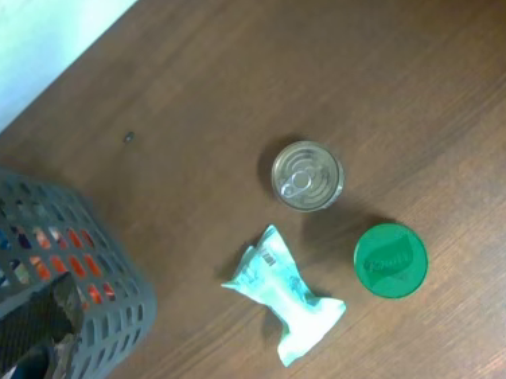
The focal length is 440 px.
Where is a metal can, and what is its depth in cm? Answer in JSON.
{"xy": [306, 165], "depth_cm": 47.3}
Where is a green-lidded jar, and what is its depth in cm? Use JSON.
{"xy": [390, 257], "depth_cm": 38.8}
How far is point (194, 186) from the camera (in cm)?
53.0
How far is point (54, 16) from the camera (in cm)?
52.7
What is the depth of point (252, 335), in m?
0.484
